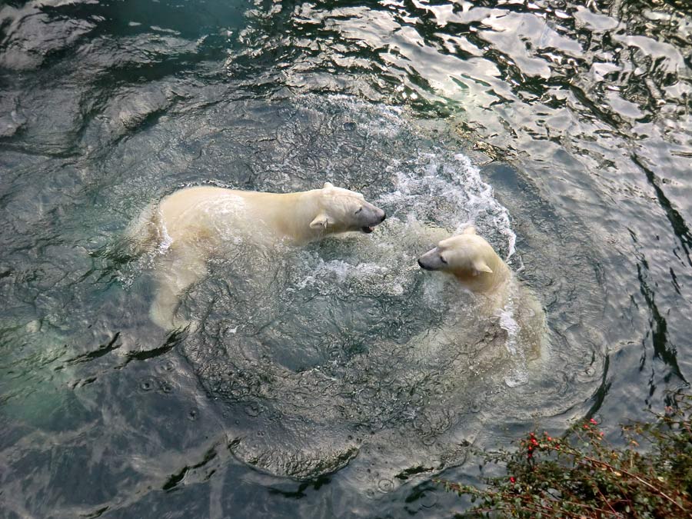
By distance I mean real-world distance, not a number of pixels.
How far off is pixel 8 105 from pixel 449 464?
8661 millimetres

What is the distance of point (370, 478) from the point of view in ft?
17.2

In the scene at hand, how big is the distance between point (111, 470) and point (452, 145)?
23.4 ft

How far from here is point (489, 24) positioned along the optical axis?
1218 centimetres

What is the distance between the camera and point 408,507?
16.6ft

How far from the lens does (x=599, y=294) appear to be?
7316mm

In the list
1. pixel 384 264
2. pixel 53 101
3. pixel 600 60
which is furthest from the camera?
pixel 600 60

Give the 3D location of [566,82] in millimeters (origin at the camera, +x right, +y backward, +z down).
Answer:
(4462, -10945, -3582)

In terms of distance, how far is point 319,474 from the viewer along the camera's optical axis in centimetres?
527

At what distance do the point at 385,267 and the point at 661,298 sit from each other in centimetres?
380

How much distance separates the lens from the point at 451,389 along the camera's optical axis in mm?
6078

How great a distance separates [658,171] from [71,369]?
948cm

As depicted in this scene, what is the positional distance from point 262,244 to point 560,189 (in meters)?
4.96

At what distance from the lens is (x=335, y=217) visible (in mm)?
7113

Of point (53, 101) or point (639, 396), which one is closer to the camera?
point (639, 396)

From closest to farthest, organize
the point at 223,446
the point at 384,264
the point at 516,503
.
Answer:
1. the point at 516,503
2. the point at 223,446
3. the point at 384,264

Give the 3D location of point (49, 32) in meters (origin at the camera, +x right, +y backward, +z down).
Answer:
(-5.51, -10.04, -4.21)

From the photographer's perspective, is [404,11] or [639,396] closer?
[639,396]

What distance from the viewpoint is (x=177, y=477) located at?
16.8ft

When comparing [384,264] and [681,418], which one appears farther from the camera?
[384,264]

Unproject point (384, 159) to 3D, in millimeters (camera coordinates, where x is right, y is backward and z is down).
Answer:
(625, -8867, -1640)

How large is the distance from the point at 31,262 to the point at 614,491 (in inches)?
267

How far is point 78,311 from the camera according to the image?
6.38m
